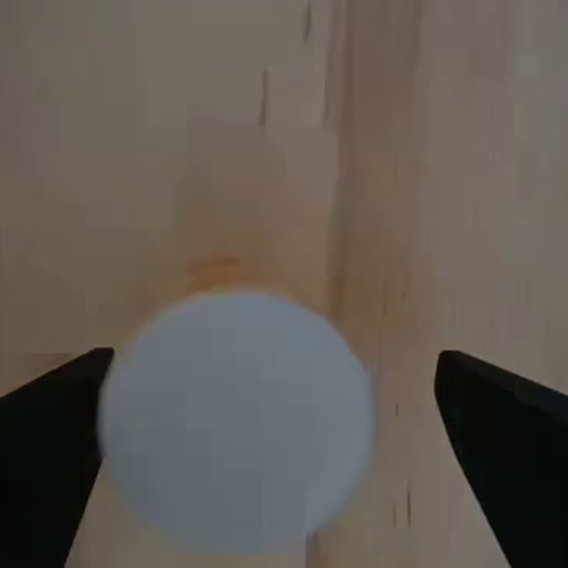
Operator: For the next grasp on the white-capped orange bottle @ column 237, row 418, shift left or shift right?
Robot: left
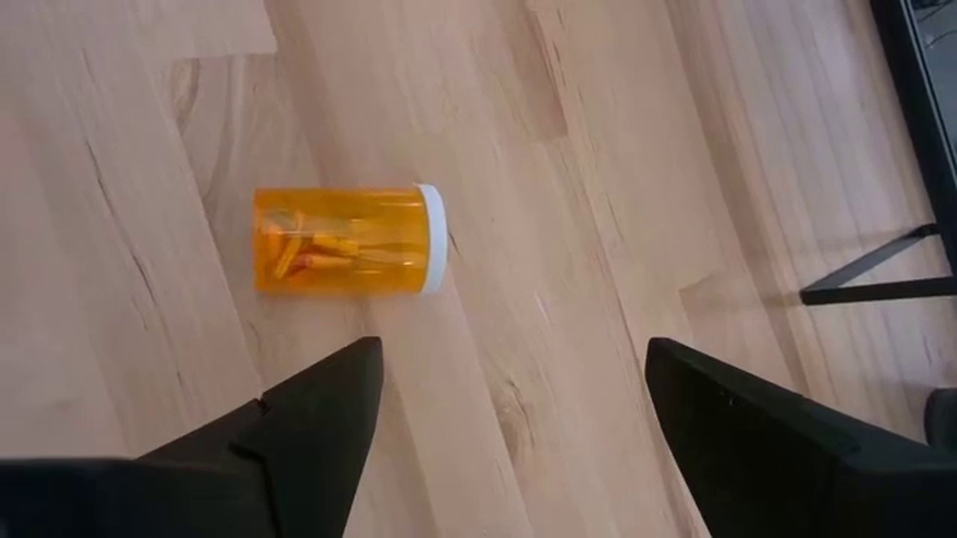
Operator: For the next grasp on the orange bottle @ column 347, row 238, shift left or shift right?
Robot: left
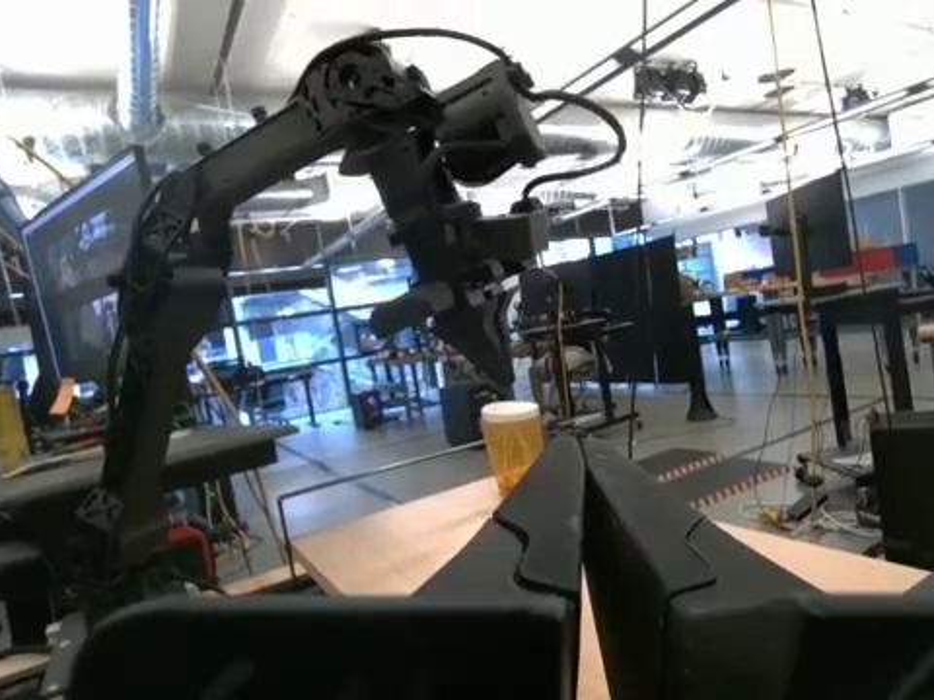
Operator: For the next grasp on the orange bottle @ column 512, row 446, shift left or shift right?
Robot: left
